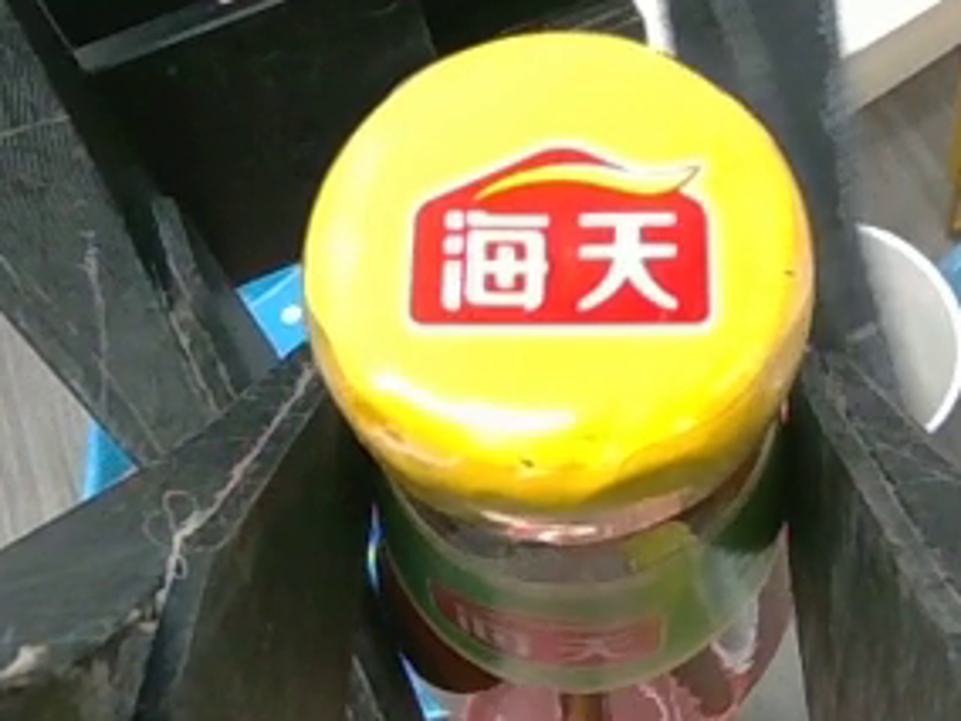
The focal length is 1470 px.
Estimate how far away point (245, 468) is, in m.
0.10
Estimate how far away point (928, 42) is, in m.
0.54
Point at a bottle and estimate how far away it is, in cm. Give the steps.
Location: (556, 242)
Edges: (343, 411), (779, 411)
Apparent size = 779 - 343 = 436 px
Real size: about 2.8 cm
Depth = focal length * real size / apparent size = 1470 * 2.8 / 436 = 9.4 cm
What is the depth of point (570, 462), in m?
0.09
